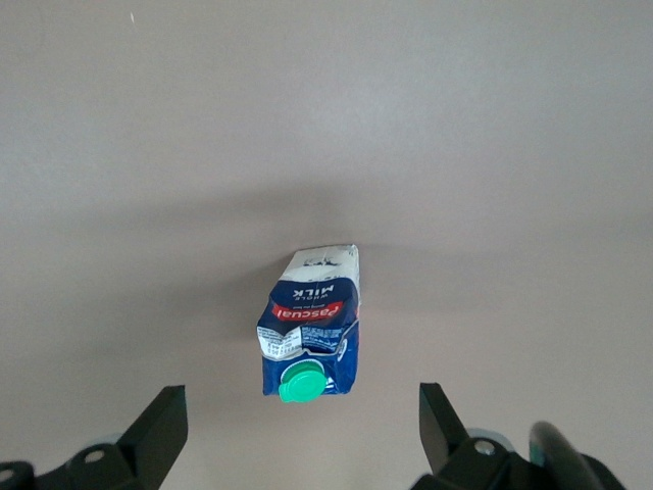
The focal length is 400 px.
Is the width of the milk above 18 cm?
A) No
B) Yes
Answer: A
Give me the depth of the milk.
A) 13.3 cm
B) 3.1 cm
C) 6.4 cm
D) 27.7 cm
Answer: D
